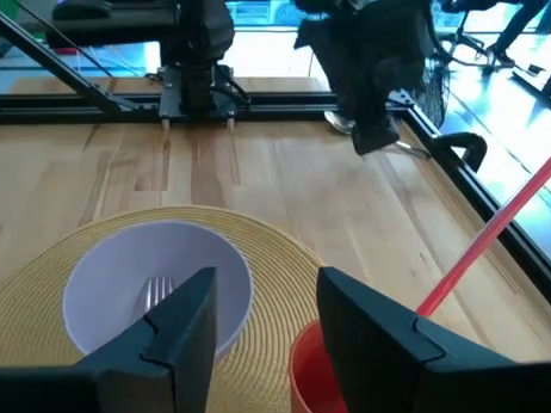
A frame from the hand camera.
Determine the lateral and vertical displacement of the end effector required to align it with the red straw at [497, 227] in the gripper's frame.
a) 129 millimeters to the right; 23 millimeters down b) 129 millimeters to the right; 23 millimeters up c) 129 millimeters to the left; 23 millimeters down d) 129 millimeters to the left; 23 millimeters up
a)
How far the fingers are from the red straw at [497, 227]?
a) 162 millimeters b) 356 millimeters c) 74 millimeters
a)
